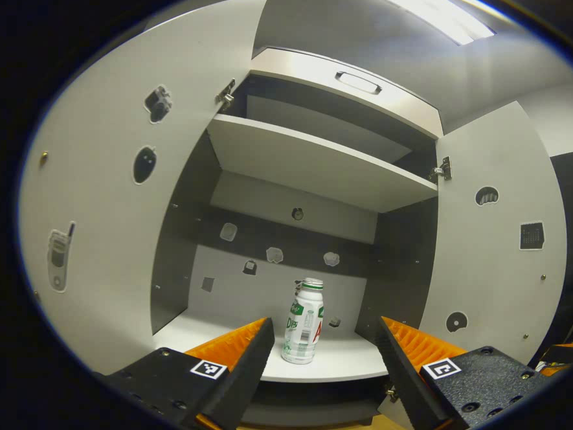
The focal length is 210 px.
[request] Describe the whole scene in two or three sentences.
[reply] A wide-angle view looks into an open cabinet with pale doors swung out to both sides and grey stickers on its inner surfaces. A white and green bottle stands on the lower shelf, while the shelf area above looks empty. Black gripper fingers with orange parts reach in from the bottom of the picture.
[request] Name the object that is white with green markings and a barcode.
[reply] It is a bottle.
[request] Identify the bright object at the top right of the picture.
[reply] A ceiling light.
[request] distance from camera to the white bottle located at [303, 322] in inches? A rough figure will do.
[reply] 13
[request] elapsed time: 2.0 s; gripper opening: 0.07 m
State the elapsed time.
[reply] The elapsed time is 2.0 s.
